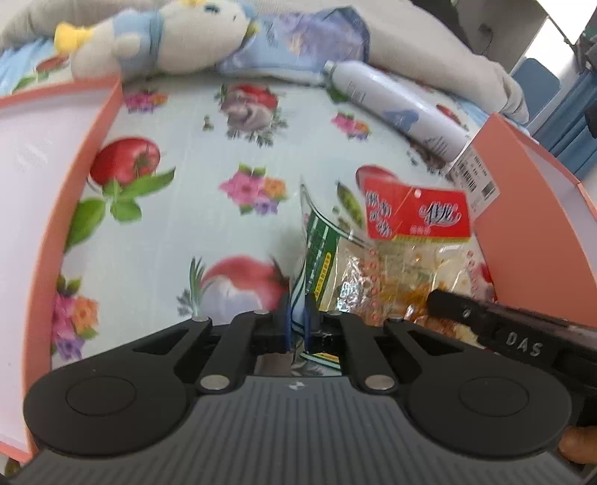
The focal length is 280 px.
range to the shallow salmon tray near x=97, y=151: 20 centimeters
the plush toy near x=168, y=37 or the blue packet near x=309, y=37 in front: the plush toy
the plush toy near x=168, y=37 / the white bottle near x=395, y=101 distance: 30 centimeters
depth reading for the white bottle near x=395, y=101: 34 centimeters
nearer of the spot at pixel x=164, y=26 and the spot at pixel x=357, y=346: the spot at pixel x=357, y=346
